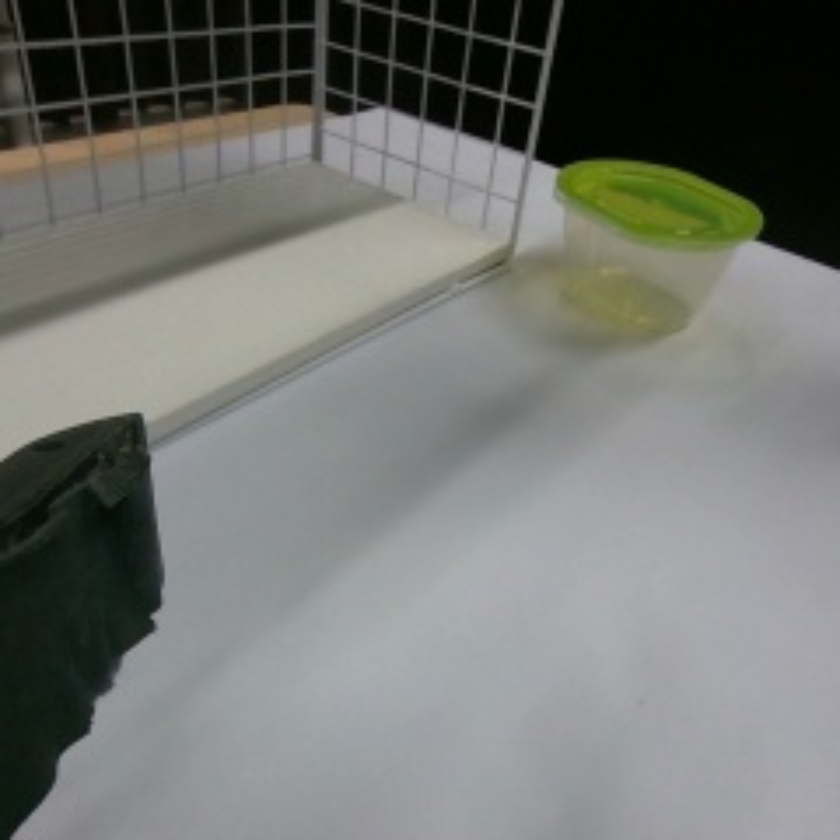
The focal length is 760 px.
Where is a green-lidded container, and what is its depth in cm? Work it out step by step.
Pixel: (663, 225)
Edge pixels: (568, 248), (736, 248)
Apparent size = 736 - 568 = 168 px
Actual size ~ 8.0 cm
Distance = focal length * actual size / apparent size = 760 * 8.0 / 168 = 36.2 cm
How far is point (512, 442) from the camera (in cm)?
30.7
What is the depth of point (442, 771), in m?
0.193
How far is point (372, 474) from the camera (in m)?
0.279
